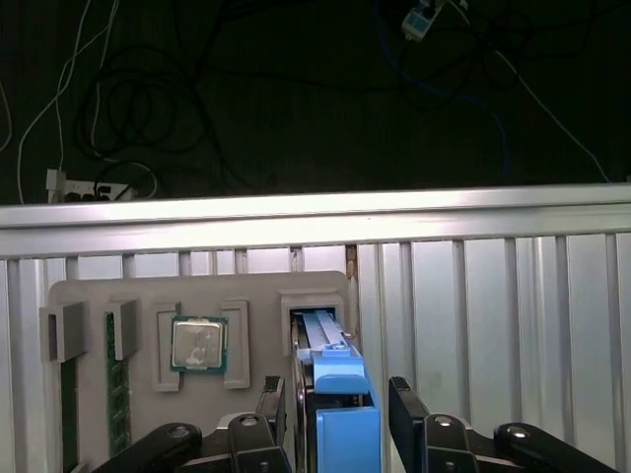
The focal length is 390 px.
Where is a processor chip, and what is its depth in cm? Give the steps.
Location: (198, 349)
Endpoints: (197, 370), (199, 317)
Size in pixels = √((199 - 197)² + (370 - 317)²) = 53 px
Real size ≈ 3.5 cm
Distance = focal length × real size / size in pixels = 390 × 3.5 / 53 = 25.8 cm
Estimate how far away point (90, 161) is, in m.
1.088
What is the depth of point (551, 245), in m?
0.289
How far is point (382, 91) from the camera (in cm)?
110.9
